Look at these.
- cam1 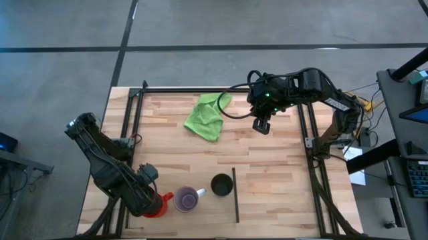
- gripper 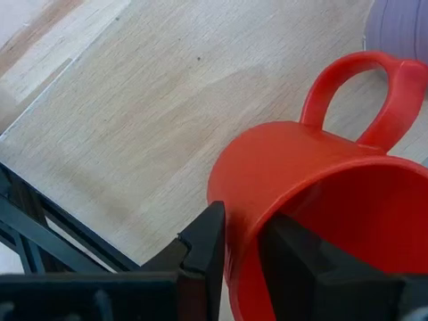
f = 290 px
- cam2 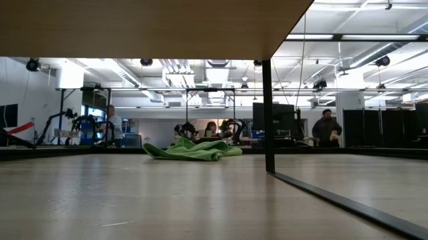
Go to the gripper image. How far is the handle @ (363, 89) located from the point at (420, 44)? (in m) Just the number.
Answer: 0.058
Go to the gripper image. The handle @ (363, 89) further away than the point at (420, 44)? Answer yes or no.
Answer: yes
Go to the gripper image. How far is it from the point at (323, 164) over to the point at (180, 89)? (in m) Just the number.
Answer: 0.100
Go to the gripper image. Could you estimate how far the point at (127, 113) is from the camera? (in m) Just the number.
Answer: 0.162
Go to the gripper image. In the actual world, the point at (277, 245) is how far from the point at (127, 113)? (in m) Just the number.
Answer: 0.118
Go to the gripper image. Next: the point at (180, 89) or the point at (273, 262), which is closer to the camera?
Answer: point at (273, 262)
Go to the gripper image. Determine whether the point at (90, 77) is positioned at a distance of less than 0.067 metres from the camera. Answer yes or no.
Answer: no
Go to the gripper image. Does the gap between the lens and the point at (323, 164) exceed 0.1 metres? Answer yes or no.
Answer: no
